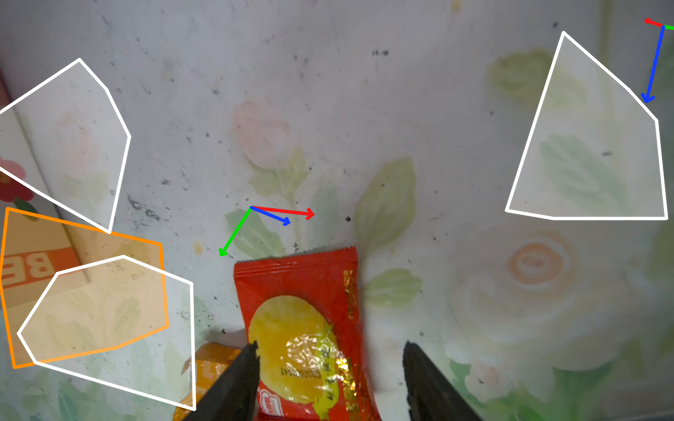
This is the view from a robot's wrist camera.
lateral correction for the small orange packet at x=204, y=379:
left by 84mm
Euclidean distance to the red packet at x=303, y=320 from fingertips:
43mm
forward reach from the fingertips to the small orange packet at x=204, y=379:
37mm
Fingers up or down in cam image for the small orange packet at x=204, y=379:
down
